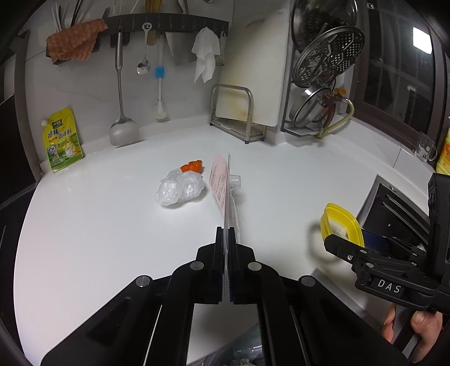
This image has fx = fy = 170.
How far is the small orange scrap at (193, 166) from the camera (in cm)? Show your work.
Real size ≈ 4.3 cm
Edges: (181, 166), (202, 166)
Size in pixels = 202 - 181 = 21 px
Depth = focal length × real size / size in pixels = 170 × 4.3 / 21 = 34.8 cm
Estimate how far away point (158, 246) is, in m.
0.214
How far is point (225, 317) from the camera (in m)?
0.147
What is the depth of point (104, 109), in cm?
39.3
